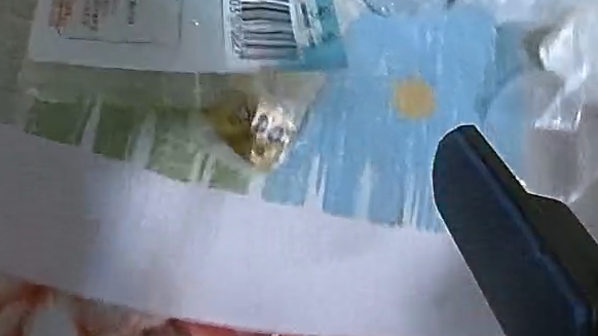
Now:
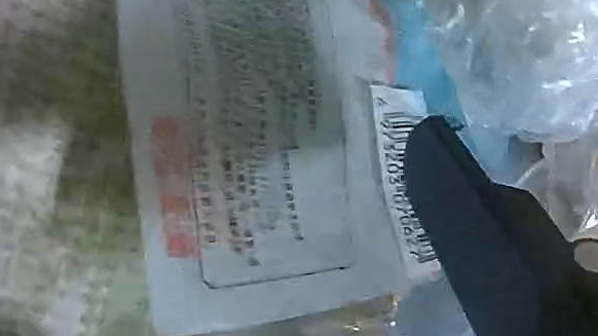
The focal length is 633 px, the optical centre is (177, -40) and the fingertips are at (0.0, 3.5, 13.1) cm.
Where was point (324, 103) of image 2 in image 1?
out of view
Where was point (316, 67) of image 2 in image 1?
out of view
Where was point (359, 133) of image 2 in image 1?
out of view
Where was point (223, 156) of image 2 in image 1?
out of view
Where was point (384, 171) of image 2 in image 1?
[226, 3]
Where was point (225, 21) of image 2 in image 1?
out of view
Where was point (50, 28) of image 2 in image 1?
out of view
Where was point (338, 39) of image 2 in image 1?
out of view
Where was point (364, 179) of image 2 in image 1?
[206, 5]
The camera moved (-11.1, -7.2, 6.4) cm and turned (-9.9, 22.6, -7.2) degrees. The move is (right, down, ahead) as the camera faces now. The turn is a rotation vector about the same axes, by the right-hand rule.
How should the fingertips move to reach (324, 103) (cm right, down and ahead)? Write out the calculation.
Same point in image 1: out of view, so can't triangulate
Estimated depth ≈ 13.0 cm
Right of the camera = (x - centre x) * depth / focal length = (324 - 177) * 13.0 / 633 = 3.0 cm
Down from the camera = (y - centre y) * depth / focal length = (103 - (-40)) * 13.0 / 633 = 2.9 cm
Offset = (right, down, depth) - fingertips = (3.0, 2.9, 13.0) - (0.0, 3.5, 13.1) = (3.0, -0.6, -0.1) cm
If I closed now, would that point be between the fingertips? maybe
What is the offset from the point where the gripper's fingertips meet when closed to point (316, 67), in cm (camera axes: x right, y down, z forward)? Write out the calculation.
Same point in image 1: out of view, so can't triangulate
Estimated depth ≈ 13.4 cm
Right of the camera = (x - centre x) * depth / focal length = (316 - 177) * 13.4 / 633 = 2.9 cm
Down from the camera = (y - centre y) * depth / focal length = (67 - (-40)) * 13.4 / 633 = 2.3 cm
Offset = (right, down, depth) - fingertips = (2.9, 2.3, 13.4) - (0.0, 3.5, 13.1) = (2.9, -1.2, 0.3) cm
If I closed now, would that point be between the fingertips? maybe
